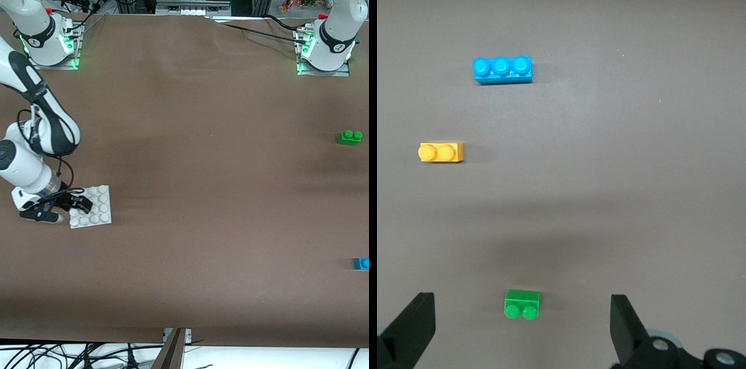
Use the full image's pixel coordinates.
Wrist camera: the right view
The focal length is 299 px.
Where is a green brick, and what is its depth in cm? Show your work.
Location: (523, 303)
Endpoints: (504, 303), (539, 305)
Span in the image = √((539 − 504)² + (305 − 303)²) = 35 px
True span ≈ 6.5 cm
Distance = focal length × true span / span in the image = 299 × 6.5 / 35 = 55.5 cm
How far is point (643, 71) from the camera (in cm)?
52.2
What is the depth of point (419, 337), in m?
0.134
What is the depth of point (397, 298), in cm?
58.3
